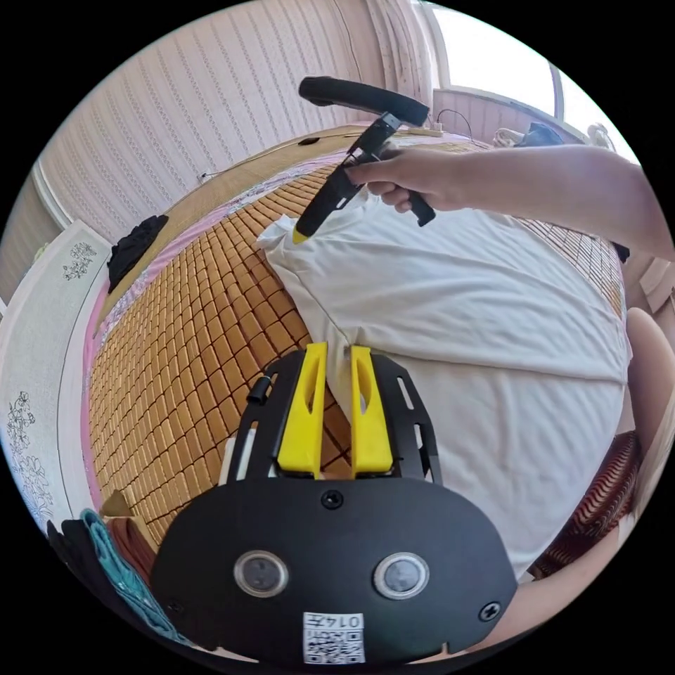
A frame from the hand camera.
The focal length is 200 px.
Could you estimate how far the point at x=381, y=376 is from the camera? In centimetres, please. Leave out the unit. 9.6
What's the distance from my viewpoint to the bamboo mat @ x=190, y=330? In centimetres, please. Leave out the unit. 23.3
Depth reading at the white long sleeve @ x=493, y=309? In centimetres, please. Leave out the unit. 16.8
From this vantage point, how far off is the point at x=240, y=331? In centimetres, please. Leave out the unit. 21.4
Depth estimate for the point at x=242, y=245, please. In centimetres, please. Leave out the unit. 29.8
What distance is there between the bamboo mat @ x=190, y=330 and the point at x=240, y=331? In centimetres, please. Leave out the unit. 9.8
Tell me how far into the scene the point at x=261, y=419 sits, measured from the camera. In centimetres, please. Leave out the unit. 7.3
